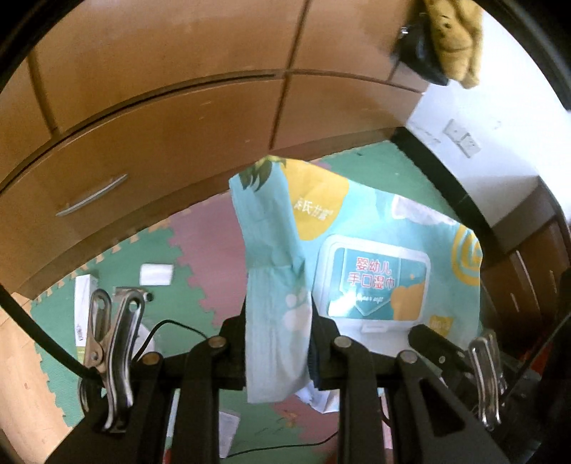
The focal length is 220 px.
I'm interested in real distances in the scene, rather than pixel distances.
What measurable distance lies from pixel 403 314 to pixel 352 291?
0.05 m

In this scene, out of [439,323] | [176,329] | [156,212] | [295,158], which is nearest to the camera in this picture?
[439,323]

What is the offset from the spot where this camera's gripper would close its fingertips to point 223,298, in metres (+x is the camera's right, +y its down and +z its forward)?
(-0.113, 0.083, 0.324)

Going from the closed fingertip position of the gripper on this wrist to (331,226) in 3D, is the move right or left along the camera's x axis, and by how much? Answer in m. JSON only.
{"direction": "right", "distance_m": 0.034}

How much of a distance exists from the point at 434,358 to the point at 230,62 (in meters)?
0.41

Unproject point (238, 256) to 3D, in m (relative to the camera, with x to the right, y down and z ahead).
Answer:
(-0.088, 0.028, 0.506)

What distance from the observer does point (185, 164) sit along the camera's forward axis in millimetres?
373

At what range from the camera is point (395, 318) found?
13.2cm

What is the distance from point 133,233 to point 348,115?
675 millimetres

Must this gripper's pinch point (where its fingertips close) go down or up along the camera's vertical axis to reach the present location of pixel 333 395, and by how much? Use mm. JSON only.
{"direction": "down", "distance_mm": 65}

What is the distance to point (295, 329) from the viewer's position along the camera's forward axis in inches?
3.38

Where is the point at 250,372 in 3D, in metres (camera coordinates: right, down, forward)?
(-0.010, 0.049, 0.073)

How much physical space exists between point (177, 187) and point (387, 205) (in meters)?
0.40

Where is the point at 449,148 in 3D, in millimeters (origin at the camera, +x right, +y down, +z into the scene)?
(790, -437, 691)

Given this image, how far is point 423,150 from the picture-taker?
0.81 m

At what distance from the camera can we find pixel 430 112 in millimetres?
674

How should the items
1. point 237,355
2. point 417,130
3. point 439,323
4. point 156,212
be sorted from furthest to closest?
point 417,130 > point 156,212 > point 439,323 > point 237,355

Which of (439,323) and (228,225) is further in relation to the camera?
(228,225)

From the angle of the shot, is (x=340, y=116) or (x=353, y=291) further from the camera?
(x=340, y=116)

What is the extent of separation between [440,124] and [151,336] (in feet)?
4.19

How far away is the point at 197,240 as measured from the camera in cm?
50.4

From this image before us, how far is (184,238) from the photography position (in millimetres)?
500

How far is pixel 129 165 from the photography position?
0.29 metres

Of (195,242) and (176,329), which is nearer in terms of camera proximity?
(176,329)

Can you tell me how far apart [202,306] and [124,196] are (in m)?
0.28

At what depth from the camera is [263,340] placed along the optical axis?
0.08 m

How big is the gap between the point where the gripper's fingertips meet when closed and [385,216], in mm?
94
